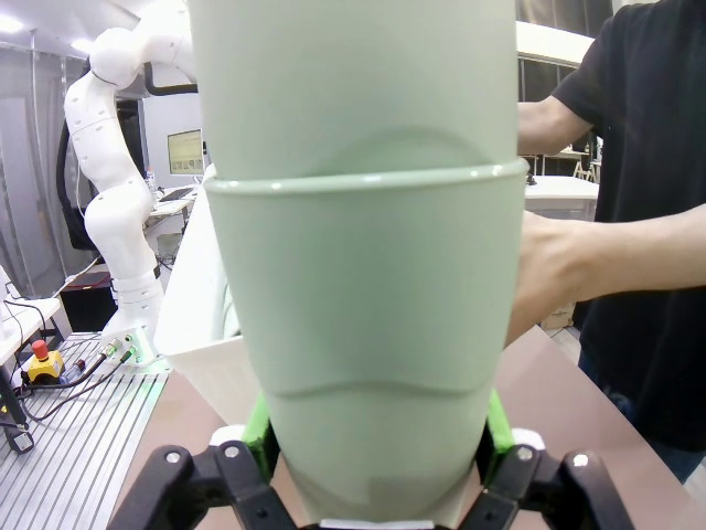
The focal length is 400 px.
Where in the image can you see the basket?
(198, 308)

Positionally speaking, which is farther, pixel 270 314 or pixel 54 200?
pixel 54 200

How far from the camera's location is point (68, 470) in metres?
0.513

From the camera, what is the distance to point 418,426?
0.288 ft

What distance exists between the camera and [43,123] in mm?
3162

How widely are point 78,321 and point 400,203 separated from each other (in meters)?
2.618

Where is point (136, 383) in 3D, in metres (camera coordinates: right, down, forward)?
(-0.475, 0.228, 0.760)

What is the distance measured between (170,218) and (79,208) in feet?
2.459

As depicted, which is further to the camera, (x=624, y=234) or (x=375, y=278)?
(x=624, y=234)

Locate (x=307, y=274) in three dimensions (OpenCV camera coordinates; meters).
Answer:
(-0.008, -0.001, 0.071)

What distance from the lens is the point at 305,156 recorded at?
0.064 m

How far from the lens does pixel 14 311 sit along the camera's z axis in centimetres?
82.1

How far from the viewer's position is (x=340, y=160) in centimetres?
6.3

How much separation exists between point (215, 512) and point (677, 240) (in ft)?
1.543

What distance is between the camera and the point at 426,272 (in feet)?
0.227

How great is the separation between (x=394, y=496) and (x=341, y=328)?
0.058 m

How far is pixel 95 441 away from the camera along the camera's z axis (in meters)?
0.591

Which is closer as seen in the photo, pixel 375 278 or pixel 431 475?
pixel 375 278
